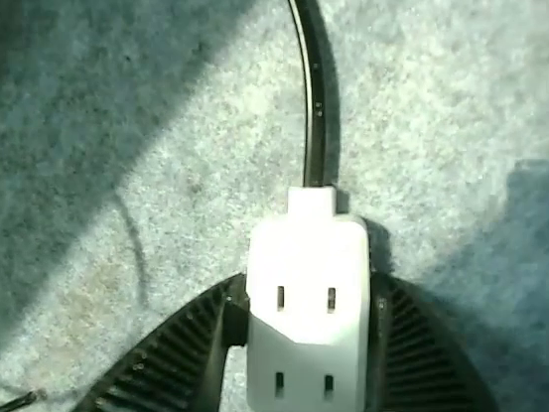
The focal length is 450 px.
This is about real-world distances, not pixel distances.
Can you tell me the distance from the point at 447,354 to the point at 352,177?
4.7 centimetres

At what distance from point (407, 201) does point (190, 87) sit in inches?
2.53

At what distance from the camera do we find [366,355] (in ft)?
0.328

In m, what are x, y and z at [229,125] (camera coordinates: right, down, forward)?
(-0.012, -0.021, 0.119)

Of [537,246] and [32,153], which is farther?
[32,153]

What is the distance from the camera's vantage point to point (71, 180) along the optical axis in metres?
0.136

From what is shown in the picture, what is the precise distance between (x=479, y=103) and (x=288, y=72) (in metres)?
0.046

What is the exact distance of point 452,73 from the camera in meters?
0.103

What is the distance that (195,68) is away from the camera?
0.119 meters

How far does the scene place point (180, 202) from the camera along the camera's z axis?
12.7 cm

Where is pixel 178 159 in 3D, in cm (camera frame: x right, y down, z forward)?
(-2.7, -1.3, 12.5)

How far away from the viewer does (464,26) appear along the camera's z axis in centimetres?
10.1

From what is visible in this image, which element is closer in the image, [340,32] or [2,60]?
[340,32]

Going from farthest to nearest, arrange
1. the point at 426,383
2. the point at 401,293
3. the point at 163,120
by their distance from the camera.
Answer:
1. the point at 163,120
2. the point at 401,293
3. the point at 426,383

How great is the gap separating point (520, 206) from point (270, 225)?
0.193ft

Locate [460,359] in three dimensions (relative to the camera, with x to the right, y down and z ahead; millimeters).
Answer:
(37, 31, 88)

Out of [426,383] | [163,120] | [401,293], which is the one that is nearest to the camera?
[426,383]

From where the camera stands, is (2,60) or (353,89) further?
(2,60)

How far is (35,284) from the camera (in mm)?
146

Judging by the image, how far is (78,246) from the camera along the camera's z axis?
0.139 metres

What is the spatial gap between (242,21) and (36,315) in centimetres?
11.3

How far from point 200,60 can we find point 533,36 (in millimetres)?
79

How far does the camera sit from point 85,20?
125 mm
